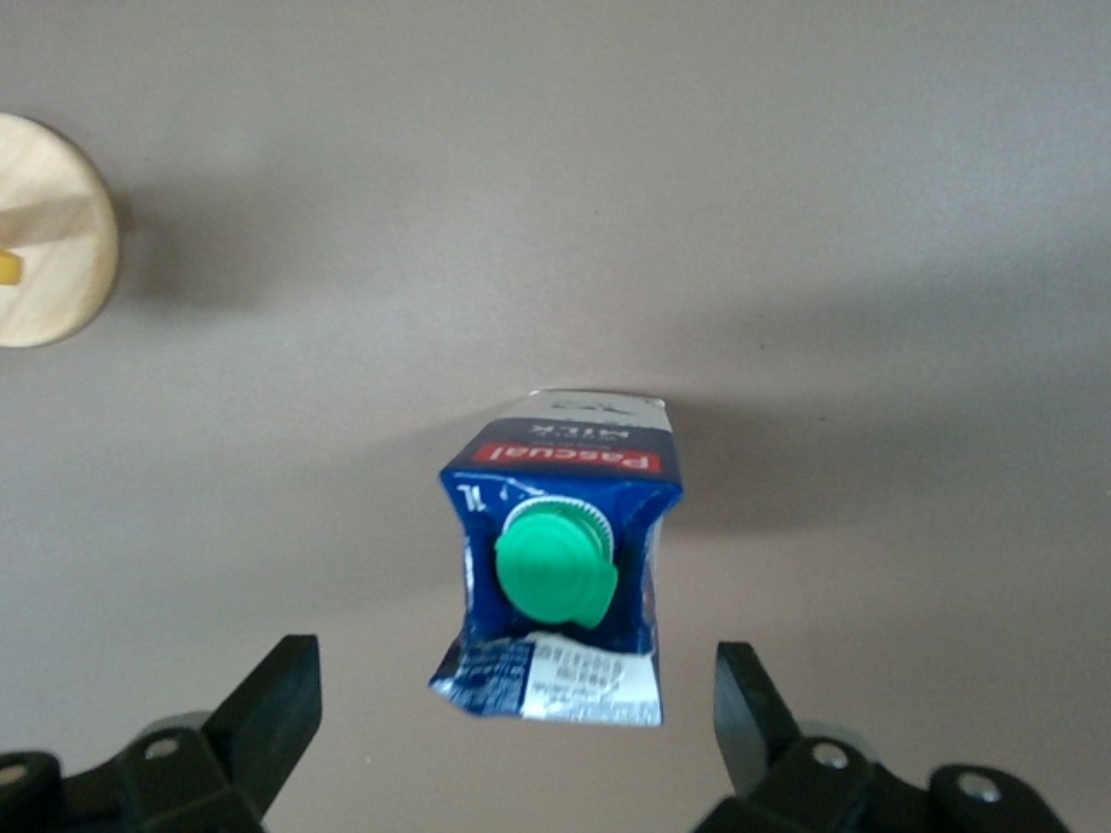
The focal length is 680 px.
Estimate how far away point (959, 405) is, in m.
0.357
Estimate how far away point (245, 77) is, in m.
0.365
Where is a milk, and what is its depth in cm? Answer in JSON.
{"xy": [559, 556], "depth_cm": 18.2}
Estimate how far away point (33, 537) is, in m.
0.428
